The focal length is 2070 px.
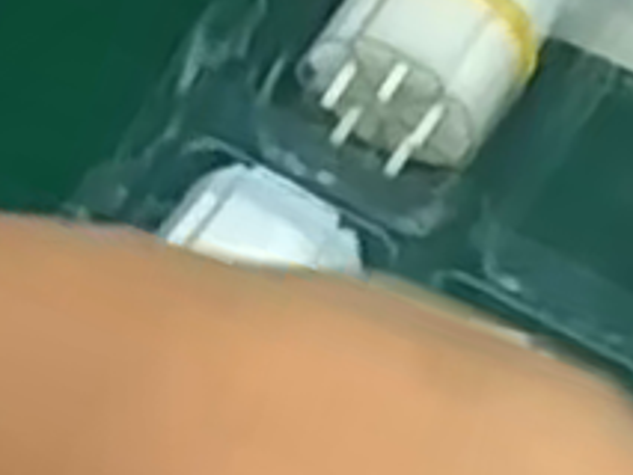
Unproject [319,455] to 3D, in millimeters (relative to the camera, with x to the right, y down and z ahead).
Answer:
(0, 26, 251)

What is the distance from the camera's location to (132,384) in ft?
0.787

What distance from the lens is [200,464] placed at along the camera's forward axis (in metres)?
0.245

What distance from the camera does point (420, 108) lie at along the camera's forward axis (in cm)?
39.5

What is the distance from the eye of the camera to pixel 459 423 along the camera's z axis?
0.258 meters

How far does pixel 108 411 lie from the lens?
0.238 metres

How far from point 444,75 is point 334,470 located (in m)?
0.156

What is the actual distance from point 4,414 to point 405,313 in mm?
57

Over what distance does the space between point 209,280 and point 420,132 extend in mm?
154

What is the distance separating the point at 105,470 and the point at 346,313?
0.038 metres

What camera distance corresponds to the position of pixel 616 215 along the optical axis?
1.368 ft

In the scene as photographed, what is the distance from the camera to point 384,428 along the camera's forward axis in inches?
10.01

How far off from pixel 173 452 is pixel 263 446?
0.45 inches

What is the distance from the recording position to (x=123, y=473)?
241 mm

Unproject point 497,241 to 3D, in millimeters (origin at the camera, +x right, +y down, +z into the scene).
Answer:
(36, 1, 407)

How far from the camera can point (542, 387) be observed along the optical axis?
26.5cm

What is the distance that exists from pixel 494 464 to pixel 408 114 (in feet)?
0.484

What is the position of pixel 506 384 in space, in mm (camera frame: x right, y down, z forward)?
(24, 19, 263)
